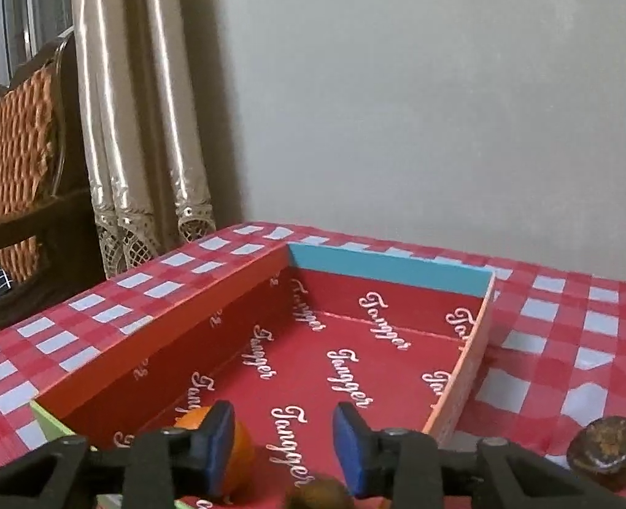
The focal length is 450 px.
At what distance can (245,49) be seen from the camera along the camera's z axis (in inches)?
24.83

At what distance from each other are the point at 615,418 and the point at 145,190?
2.144 ft

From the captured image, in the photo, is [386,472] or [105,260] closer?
[386,472]

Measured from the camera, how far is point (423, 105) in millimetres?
508

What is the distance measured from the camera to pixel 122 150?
62.9 cm

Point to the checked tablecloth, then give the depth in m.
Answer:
(572, 329), 0.314 m

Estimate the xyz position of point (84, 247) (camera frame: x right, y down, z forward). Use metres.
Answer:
(-0.415, -0.020, 0.763)

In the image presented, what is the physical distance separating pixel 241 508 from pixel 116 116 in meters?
0.595

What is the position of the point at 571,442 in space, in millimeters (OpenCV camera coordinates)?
(131, 89, 187)

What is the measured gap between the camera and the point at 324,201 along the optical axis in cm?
63.4

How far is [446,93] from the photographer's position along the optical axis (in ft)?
1.592

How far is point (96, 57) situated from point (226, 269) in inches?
16.24

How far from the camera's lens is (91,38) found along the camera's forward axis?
1.946 ft

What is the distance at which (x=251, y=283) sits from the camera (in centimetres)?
32.6

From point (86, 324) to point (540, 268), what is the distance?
1.461 ft

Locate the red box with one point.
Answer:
(167,344)

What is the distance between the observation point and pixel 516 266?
0.434 metres

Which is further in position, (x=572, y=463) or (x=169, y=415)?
(x=169, y=415)

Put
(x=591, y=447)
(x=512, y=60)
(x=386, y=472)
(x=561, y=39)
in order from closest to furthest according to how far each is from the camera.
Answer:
(x=386, y=472)
(x=591, y=447)
(x=561, y=39)
(x=512, y=60)

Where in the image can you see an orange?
(242,458)
